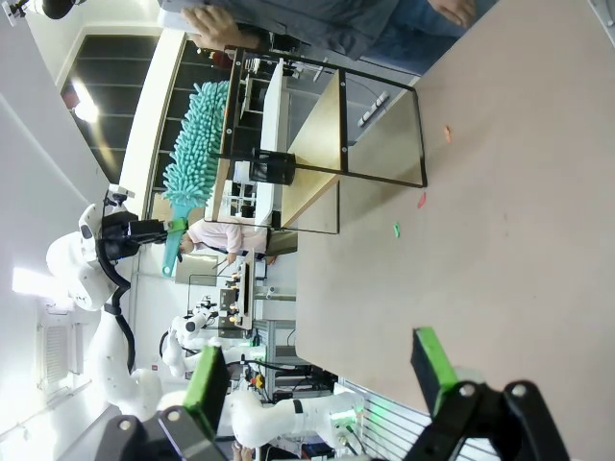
- Estimate the camera's range to point (459,84). (in cm)
- 48.2 cm
- Estimate the camera's range to point (518,38). (in cm)
- 35.2 cm
- Estimate the camera's range to point (307,322). (in cm)
- 113.1 cm
- Estimate the camera's range to point (532,239). (in cm)
- 34.8 cm
- Estimate the camera's range to point (484,367). (in cm)
- 39.7 cm
- Estimate the camera's range to point (143,203). (in cm)
- 536.8 cm
